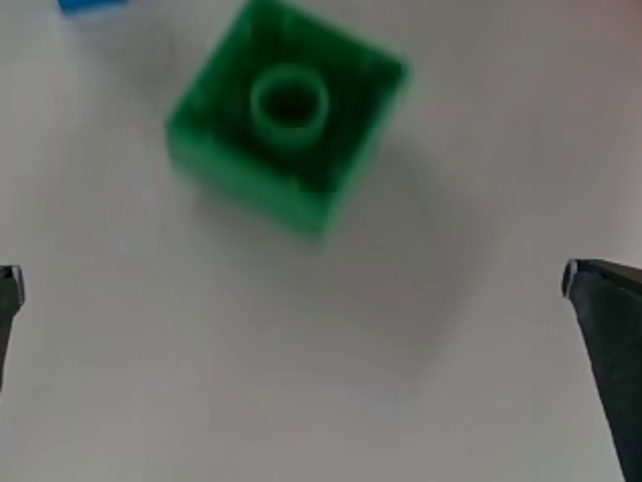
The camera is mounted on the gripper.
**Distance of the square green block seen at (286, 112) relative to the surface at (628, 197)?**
about 70 mm

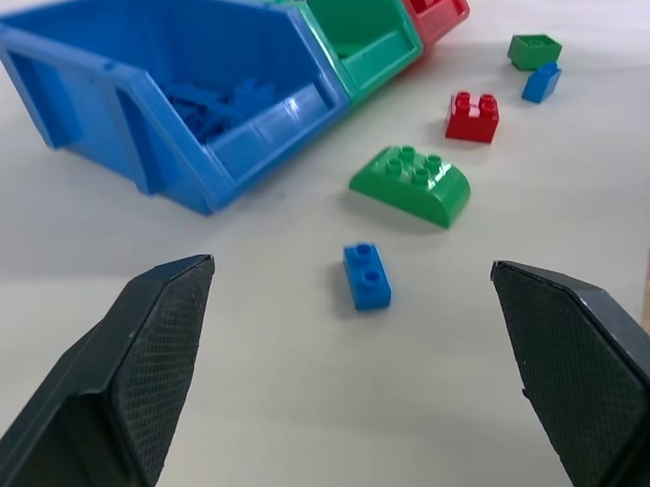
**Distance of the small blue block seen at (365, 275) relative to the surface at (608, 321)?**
about 127 mm

